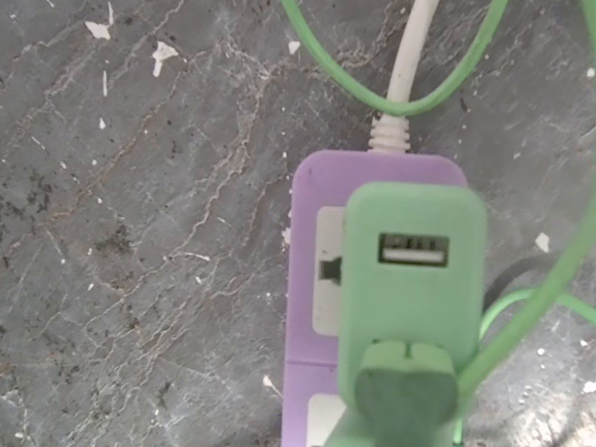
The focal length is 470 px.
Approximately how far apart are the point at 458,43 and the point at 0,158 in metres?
0.166

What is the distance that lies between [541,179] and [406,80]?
0.175 feet

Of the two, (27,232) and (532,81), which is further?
(27,232)

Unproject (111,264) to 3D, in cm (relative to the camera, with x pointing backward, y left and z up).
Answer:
(-18.3, 6.3, -1.4)

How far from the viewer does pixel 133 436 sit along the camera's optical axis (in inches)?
7.15

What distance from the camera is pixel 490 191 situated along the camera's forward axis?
0.147m

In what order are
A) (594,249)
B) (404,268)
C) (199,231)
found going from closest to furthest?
(404,268) → (594,249) → (199,231)

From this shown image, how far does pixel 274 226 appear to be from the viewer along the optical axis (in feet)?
0.548

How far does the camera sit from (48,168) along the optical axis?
7.46 inches

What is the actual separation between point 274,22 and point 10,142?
10.4 cm

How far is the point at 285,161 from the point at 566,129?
9.4 cm

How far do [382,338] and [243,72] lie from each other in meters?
0.115

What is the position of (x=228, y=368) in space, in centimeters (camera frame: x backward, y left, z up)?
(-17.2, 2.3, -4.8)

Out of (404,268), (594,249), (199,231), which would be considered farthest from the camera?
(199,231)

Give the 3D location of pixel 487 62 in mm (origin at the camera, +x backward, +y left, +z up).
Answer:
(-147, -62, 49)

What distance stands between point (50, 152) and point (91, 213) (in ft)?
0.083

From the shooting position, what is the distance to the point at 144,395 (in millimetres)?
180

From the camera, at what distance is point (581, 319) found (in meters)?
0.138

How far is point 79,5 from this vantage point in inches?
7.31

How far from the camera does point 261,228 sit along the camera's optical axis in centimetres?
16.8

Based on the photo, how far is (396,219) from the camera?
81mm

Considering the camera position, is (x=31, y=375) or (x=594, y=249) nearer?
(x=594, y=249)

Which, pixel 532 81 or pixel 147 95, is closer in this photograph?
pixel 532 81
